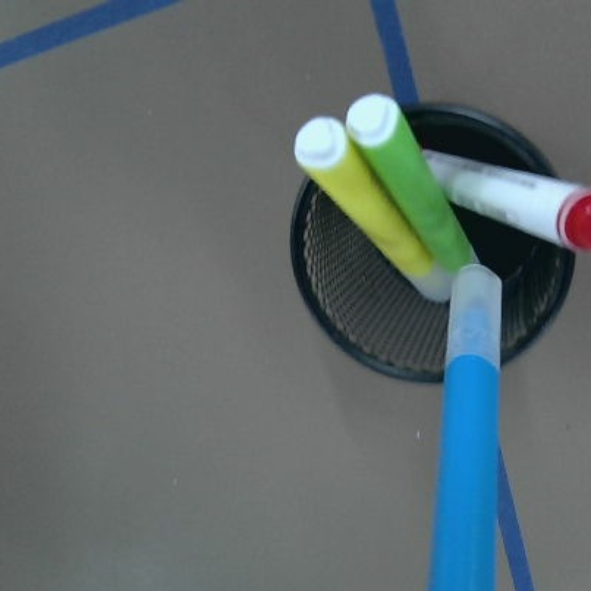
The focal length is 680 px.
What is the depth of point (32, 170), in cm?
33.2
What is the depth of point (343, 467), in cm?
35.5
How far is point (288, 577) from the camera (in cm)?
38.8
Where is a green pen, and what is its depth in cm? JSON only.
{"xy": [376, 123], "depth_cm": 18.0}
